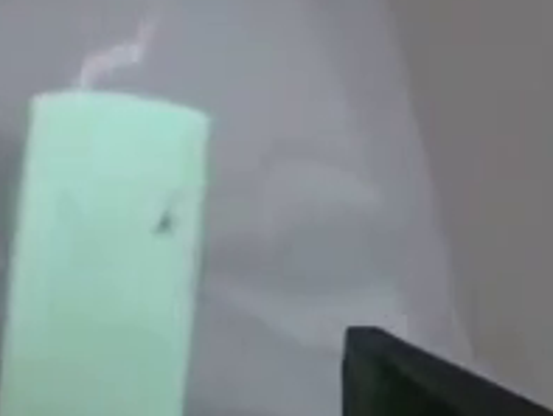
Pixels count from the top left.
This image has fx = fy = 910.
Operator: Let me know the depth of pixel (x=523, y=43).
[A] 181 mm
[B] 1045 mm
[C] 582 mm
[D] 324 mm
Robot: A
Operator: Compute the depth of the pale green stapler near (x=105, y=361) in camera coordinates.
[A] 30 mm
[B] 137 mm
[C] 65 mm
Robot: B
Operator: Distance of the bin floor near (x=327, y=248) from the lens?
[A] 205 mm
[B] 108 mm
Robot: A
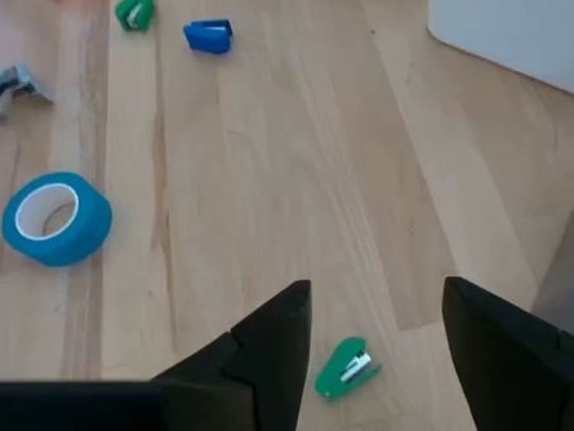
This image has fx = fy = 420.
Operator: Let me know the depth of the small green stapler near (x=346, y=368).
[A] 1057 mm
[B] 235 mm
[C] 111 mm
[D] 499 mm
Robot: B
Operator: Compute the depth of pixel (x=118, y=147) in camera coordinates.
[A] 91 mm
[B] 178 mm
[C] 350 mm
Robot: C
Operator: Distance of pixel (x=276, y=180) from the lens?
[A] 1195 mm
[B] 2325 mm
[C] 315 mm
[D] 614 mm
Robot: C
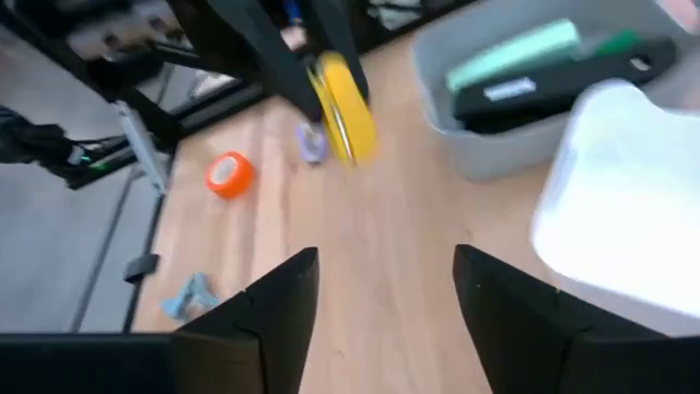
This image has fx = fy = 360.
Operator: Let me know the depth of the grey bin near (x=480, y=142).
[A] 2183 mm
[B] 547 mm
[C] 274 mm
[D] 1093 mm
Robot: C
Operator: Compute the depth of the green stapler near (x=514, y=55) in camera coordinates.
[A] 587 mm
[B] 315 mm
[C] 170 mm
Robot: B
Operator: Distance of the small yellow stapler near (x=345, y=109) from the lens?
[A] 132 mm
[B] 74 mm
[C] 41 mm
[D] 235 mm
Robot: A
